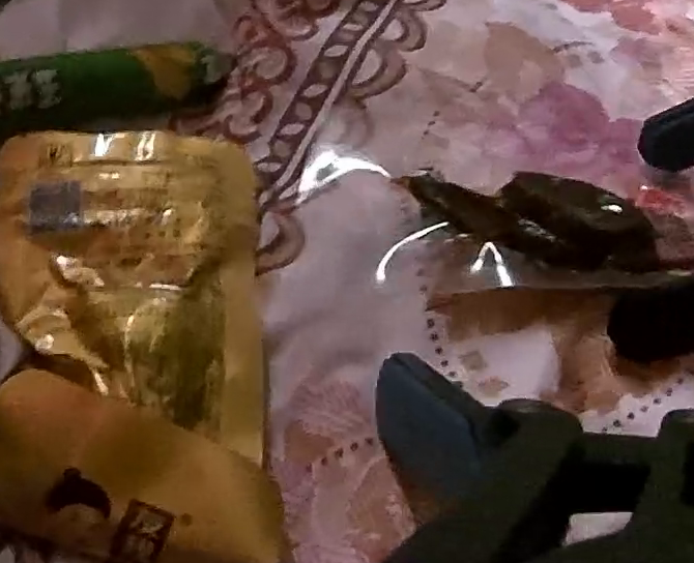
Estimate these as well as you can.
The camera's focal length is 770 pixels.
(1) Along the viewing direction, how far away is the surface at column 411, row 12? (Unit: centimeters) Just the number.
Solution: 24.2
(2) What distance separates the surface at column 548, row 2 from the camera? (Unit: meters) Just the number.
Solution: 0.267
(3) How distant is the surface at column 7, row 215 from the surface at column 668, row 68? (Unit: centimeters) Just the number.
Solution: 22.0
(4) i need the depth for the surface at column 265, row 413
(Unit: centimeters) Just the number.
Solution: 15.9
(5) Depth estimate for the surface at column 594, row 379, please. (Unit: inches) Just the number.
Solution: 6.7
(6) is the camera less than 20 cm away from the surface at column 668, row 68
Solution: No
